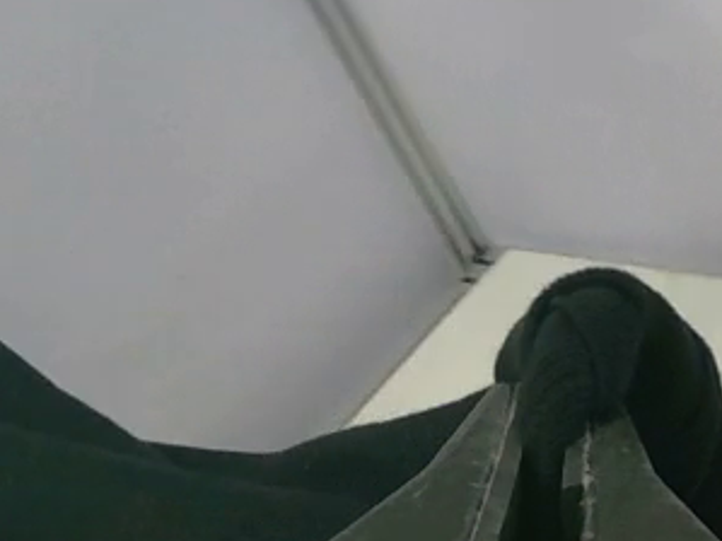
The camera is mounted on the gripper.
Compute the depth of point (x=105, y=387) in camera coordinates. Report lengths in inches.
38 in
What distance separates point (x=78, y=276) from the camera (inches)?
37 in
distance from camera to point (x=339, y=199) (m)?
1.09 m
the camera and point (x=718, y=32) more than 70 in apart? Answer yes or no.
no
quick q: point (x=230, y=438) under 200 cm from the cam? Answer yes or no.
yes
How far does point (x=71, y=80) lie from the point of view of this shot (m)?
0.92 m
